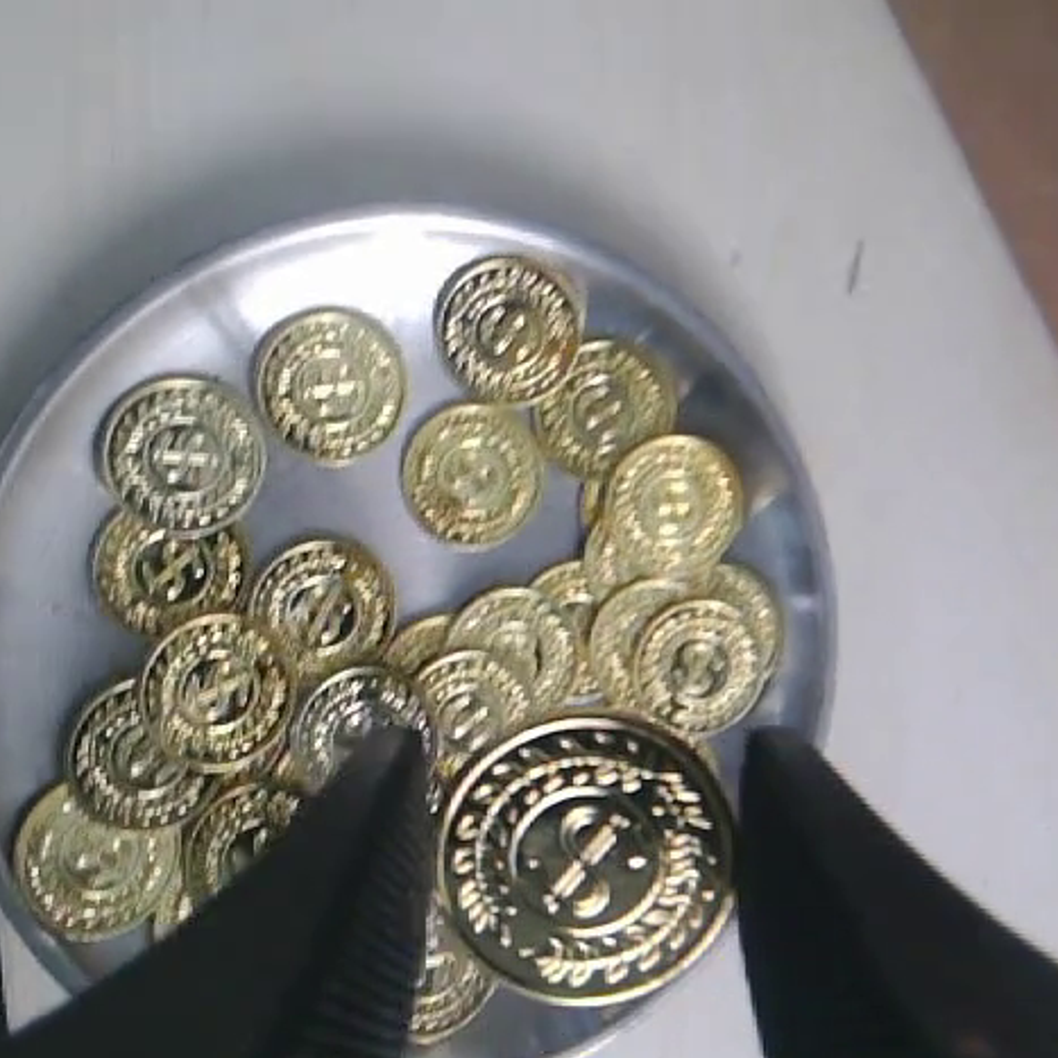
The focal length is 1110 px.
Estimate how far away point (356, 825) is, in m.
0.092
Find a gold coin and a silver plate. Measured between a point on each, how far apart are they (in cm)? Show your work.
Gold coin: at (583, 889), depth ≈ 11.7 cm
Silver plate: at (28, 644), depth ≈ 24.6 cm
Gap across the image ≈ 12.1 cm
Depth gap = 24.6 - 11.7 = 12.9 cm
Distance = √(gap across the image² + depth gap²) = √(12.1² + 12.9²) = 17.7 cm
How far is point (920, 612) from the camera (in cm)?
29.7
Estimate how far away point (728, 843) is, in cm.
11.7
